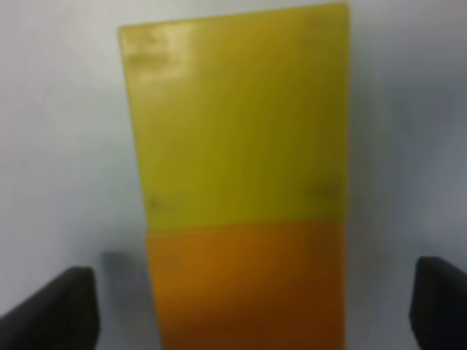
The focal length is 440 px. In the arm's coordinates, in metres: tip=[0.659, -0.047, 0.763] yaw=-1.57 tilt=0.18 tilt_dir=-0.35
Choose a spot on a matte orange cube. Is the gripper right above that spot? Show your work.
Matte orange cube: pixel (245, 285)
Spot straight below the gripper: (249, 290)
Gap right in the picture ~ -0.002 m
Gap up in the picture ~ 0.009 m
Picture right, in the arm's axes = (cos(yaw), sin(yaw)) = (cos(-1.57), sin(-1.57)) = (0.001, -1.000)
Picture up, in the arm's axes = (-sin(yaw), cos(yaw)) = (1.000, 0.001)
Move = gap right * picture right + gap up * picture up = -0.002 * (0.001, -1.000) + 0.009 * (1.000, 0.001) = (0.009, 0.002) m
New position = tip + move = (0.659, -0.047) + (0.009, 0.002) = (0.668, -0.045) m
Distance to move = sqrt(0.009**2 + 0.002**2) = 0.009 m
Lined up (within 0.02 m)? 0.009 < 0.02, so yes
